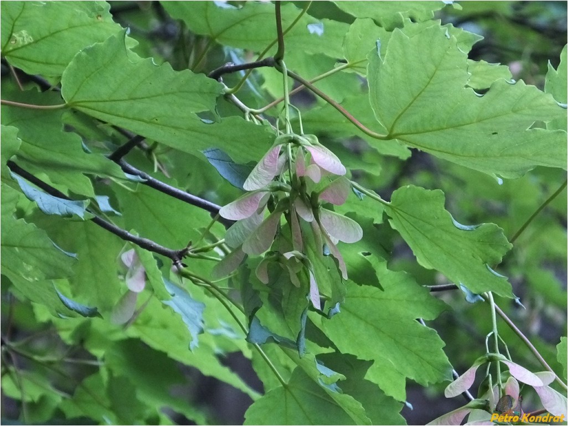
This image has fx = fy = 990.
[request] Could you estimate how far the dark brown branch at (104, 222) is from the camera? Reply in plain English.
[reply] The dark brown branch at (104, 222) appears at a camera distance of 62.5cm.
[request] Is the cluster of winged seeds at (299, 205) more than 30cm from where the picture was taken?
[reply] yes
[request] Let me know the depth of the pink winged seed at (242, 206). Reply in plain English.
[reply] The image puts the pink winged seed at (242, 206) at a depth of 52.1cm.
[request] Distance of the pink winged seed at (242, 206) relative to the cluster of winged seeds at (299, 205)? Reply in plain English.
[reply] The pink winged seed at (242, 206) lies at a distance from the cluster of winged seeds at (299, 205) of about 3.0cm.
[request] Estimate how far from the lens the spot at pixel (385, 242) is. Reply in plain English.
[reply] Measured from the camera, the spot at pixel (385, 242) is 62.4cm away.
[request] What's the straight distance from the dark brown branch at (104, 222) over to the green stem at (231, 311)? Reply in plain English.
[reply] The dark brown branch at (104, 222) and the green stem at (231, 311) sit about 9.8cm from each other.
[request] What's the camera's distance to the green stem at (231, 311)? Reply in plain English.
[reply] As far as I can tell, the green stem at (231, 311) is 63.5cm from the camera.
